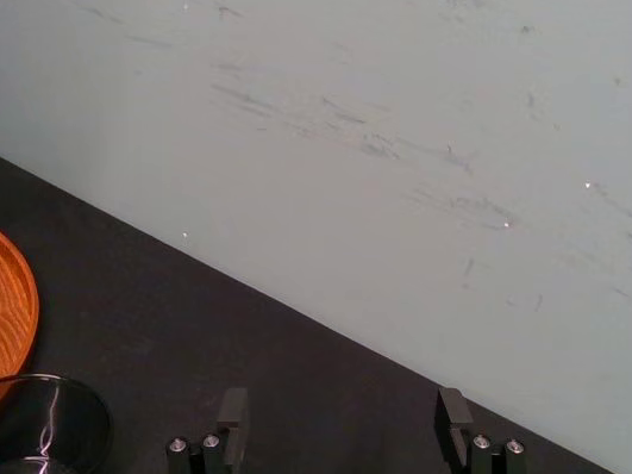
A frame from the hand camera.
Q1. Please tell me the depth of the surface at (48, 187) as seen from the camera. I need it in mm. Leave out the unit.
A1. 505

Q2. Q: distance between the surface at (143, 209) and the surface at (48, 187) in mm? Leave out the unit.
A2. 111

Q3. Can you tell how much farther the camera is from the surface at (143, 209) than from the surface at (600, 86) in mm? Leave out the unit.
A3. 163

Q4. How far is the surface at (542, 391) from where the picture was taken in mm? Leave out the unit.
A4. 409

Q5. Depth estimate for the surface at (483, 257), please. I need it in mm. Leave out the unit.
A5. 391

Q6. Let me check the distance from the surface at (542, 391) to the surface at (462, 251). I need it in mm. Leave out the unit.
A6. 150

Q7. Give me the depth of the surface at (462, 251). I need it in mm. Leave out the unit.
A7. 395

